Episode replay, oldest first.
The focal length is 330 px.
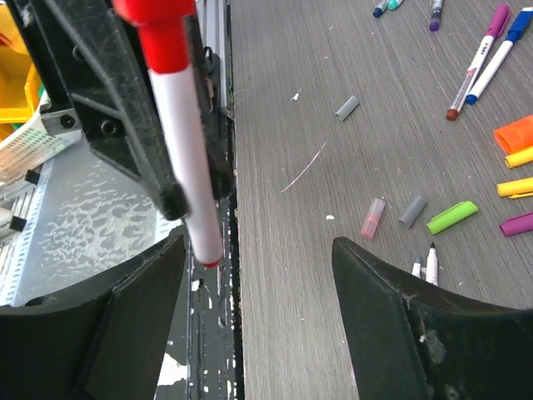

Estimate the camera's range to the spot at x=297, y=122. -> 42.8 cm.
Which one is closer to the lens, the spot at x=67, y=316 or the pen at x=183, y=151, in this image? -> The spot at x=67, y=316.
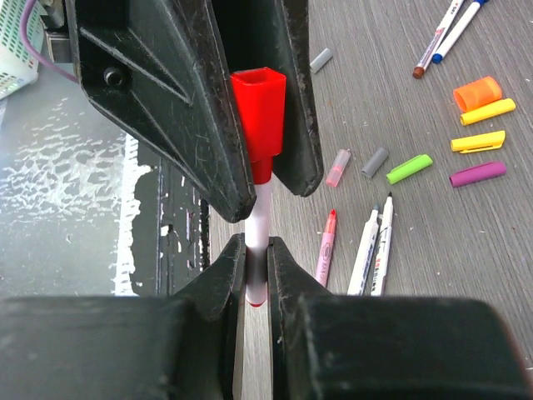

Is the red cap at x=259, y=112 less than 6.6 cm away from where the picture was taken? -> Nope.
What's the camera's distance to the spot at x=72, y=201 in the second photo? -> 49.2 cm.
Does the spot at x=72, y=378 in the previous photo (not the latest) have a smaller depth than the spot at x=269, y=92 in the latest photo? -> Yep.
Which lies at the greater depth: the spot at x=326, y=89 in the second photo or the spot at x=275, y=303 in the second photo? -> The spot at x=326, y=89 in the second photo.
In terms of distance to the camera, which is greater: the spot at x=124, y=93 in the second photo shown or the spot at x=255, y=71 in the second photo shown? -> The spot at x=124, y=93 in the second photo shown.
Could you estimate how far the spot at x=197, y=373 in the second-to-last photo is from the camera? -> 35.1 cm.
